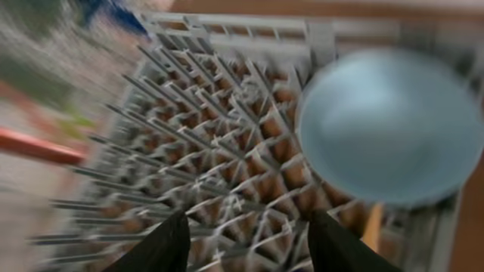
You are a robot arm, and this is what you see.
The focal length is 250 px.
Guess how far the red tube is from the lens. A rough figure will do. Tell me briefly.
Close to 15 inches.
